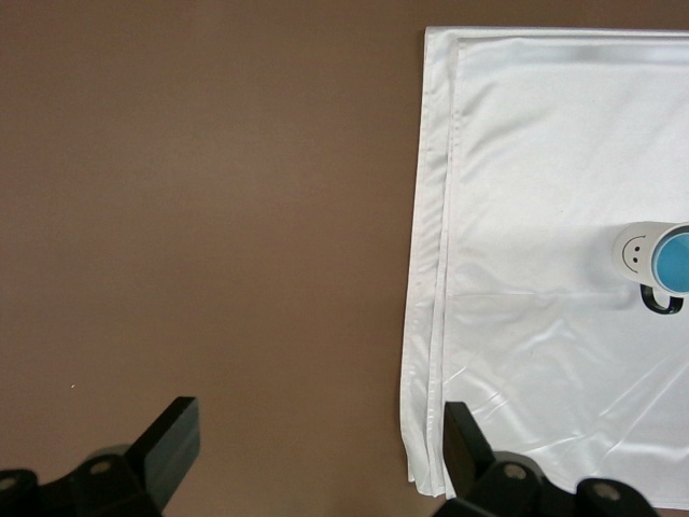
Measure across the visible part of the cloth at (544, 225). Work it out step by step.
True span ≈ 65.7 cm
Opposite edges: (544, 29), (544, 472)
Span in pixels = 472 - 29 = 443 px
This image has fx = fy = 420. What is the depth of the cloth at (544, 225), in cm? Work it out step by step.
Distance from the camera = focal length * true span / span in pixels = 420 * 65.7 / 443 = 62.3 cm
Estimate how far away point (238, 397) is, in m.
0.653
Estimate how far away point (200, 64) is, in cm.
57.7
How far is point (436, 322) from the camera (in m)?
0.624
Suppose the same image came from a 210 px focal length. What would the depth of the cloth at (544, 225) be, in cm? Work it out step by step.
Distance from the camera = focal length * true span / span in pixels = 210 * 65.7 / 443 = 31.1 cm
